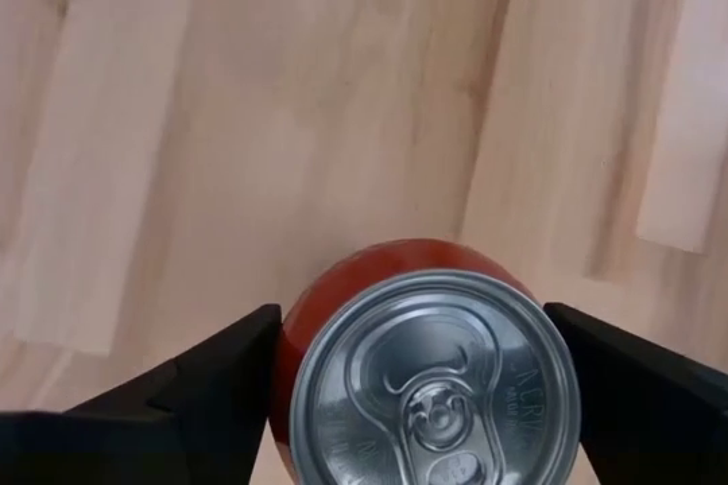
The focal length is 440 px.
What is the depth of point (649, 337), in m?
0.227
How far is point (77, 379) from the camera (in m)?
0.181
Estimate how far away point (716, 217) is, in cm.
23.3
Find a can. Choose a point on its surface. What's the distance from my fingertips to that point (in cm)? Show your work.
Where the fingertips would meet: pixel (419, 319), depth ≈ 10.9 cm
Can: pixel (426, 398), depth ≈ 7.8 cm
Ahead = object depth − fingertip depth = 7.8 − 10.9 = -3.1 cm
Right of the fingertips ≈ -0.2 cm
Down from the fingertips ≈ 0.9 cm
Distance = √(ahead² + right² + down²) = √((-3.1)² + (-0.2)² + 0.9²) = 3.2 cm
